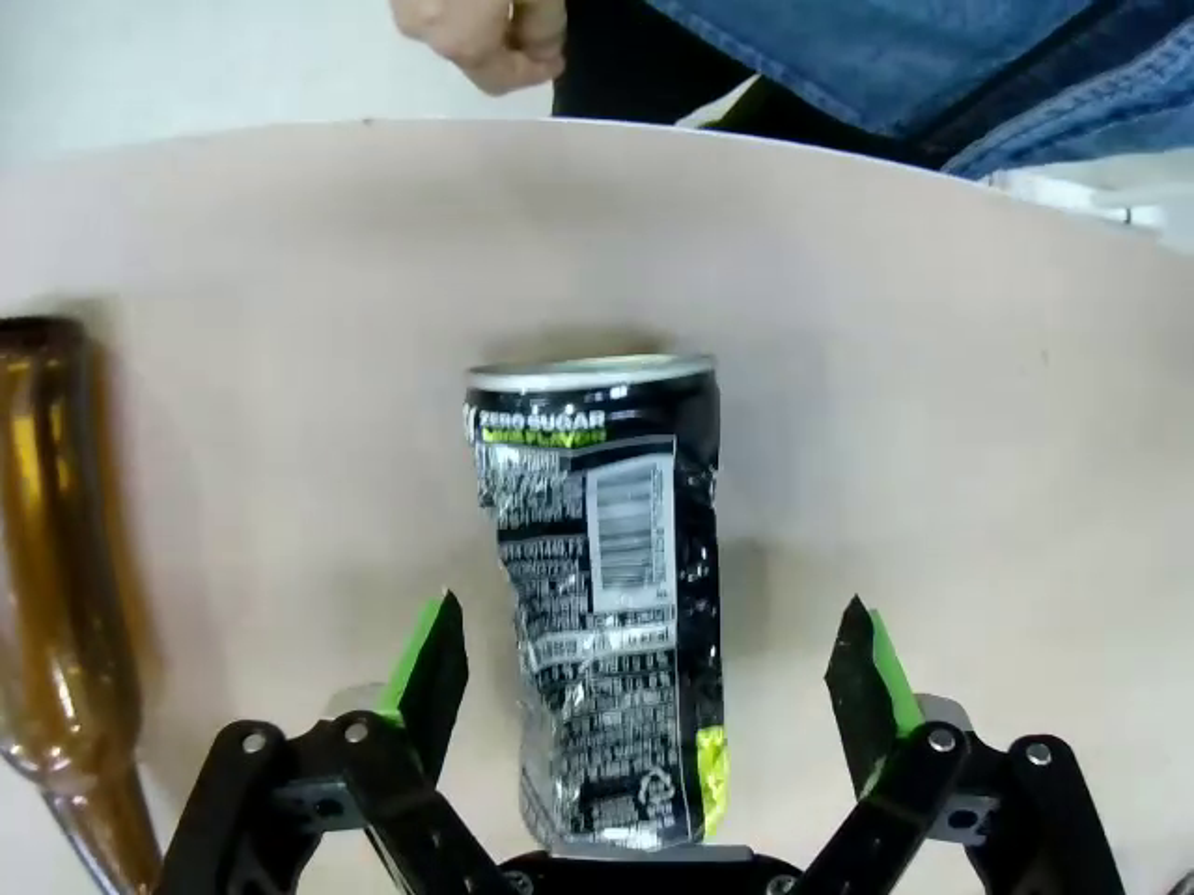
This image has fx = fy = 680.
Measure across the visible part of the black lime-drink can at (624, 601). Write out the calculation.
Actual span ≈ 3.9 cm
Edge pixels: (515, 604), (719, 599)
Apparent span = √((719 − 515)² + (604 − 599)²) = 204 px
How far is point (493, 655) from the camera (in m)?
0.171
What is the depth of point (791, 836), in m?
0.192
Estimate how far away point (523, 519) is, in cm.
12.0
